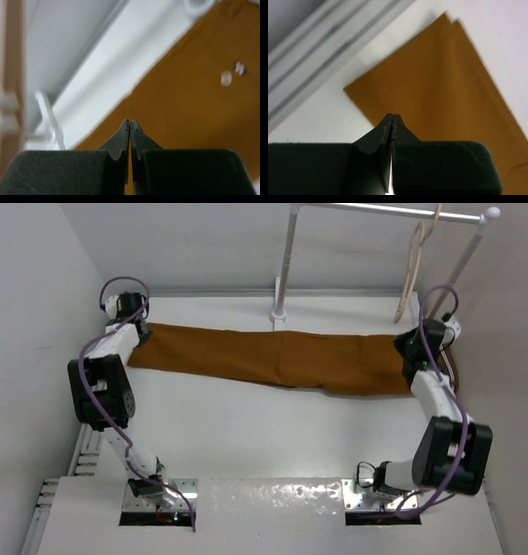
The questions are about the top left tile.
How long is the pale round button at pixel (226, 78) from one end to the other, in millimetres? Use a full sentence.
The longest visible dimension of the pale round button at pixel (226, 78) is 26 mm.
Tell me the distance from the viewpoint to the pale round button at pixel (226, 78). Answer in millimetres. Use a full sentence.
The pale round button at pixel (226, 78) has a depth from the camera of 257 mm.
